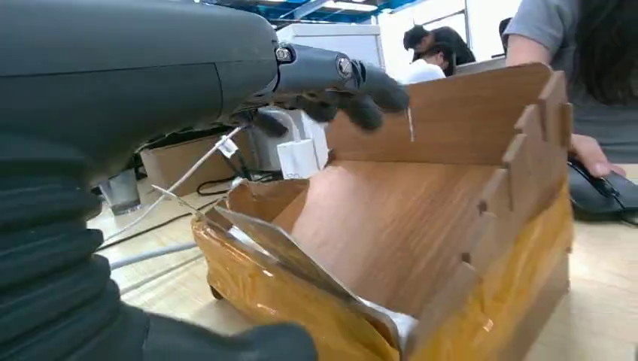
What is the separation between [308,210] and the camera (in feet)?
0.98

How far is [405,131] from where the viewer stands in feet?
0.90

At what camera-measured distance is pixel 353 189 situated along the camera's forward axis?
0.29 m
